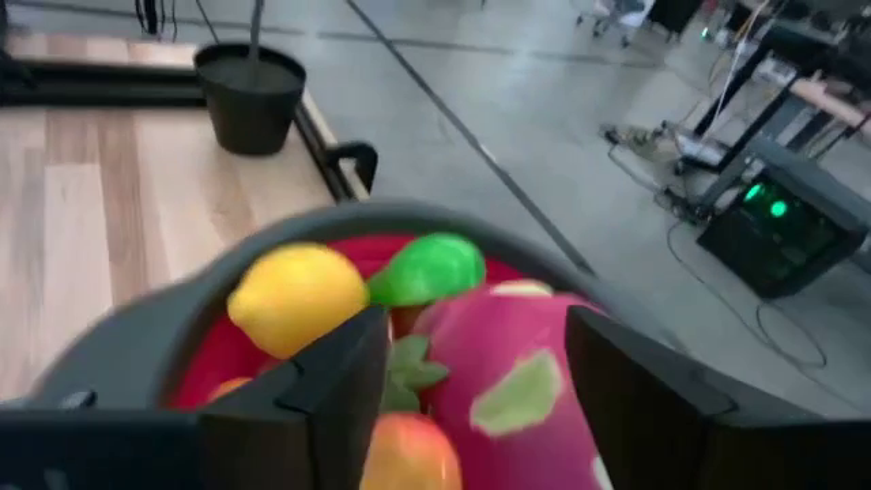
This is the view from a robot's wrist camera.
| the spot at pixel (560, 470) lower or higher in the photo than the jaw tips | lower |
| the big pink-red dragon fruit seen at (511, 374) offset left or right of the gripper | 1 centimetre to the right |
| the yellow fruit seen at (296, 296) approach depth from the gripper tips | 4 centimetres |
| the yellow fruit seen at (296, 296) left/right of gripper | left |
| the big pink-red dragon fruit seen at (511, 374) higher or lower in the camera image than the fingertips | lower |
